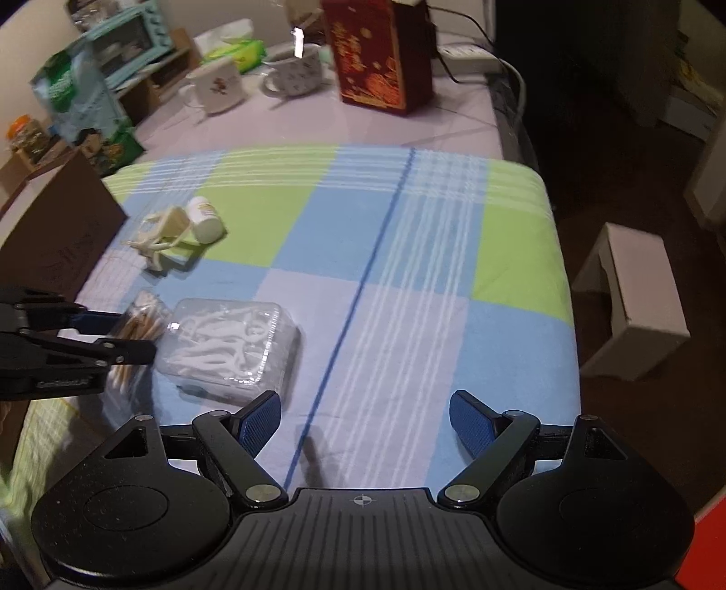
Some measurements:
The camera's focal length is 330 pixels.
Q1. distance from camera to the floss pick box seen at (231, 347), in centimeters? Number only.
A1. 19.4

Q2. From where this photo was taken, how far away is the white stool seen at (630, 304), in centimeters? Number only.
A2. 62.7

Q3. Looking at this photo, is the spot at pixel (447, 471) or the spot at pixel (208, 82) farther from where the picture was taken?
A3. spot at pixel (208, 82)

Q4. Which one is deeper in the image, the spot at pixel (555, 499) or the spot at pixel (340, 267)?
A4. spot at pixel (340, 267)

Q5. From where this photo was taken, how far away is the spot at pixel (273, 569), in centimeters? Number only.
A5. 3.8

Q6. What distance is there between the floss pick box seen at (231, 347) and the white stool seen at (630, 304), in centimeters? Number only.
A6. 84.5

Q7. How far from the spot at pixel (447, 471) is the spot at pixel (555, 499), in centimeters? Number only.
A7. 12.4

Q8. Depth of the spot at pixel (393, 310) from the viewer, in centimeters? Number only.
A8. 21.7

